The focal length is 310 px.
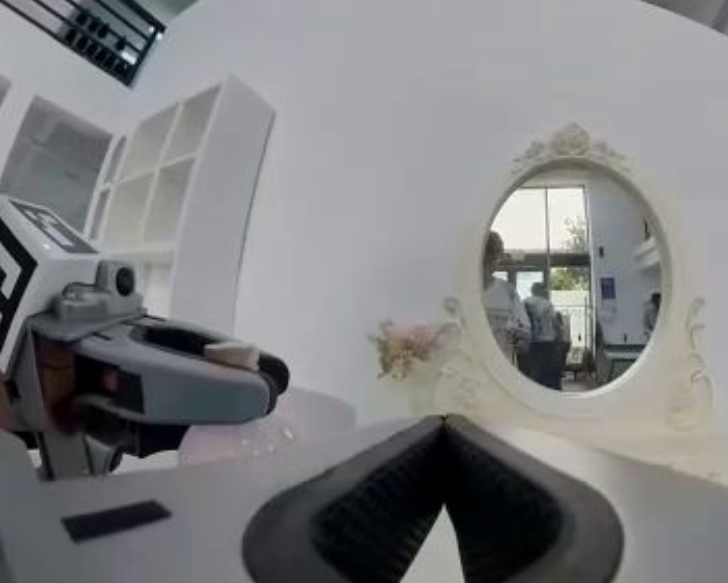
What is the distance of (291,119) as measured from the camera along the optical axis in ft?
3.833

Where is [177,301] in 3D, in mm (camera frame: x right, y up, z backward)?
(-580, -38, -956)

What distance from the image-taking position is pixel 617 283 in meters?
0.602

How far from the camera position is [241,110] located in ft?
3.566

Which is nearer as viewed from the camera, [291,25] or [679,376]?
[679,376]

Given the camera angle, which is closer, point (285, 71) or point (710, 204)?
point (710, 204)

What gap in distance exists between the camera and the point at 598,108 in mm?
608

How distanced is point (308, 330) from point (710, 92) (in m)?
1.437

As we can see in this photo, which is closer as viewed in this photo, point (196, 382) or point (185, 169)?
point (196, 382)

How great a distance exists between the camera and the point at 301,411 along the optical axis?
939 millimetres

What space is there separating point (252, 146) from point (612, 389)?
1.405 metres

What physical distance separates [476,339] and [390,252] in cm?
33.3

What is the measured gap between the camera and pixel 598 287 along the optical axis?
625mm

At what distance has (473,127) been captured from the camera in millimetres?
782

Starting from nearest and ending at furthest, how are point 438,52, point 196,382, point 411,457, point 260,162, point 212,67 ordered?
point 411,457 < point 196,382 < point 438,52 < point 260,162 < point 212,67

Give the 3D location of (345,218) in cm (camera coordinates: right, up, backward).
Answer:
(-6.1, 22.1, -95.9)

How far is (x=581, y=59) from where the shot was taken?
0.639 m

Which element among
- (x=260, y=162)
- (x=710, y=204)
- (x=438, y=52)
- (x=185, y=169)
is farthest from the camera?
(x=260, y=162)

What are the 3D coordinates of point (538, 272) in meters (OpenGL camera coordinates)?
(0.429, 0.042, -0.696)

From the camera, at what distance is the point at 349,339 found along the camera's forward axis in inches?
35.47

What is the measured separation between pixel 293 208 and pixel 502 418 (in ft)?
2.989

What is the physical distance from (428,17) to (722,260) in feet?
4.184

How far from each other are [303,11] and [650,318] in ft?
6.583
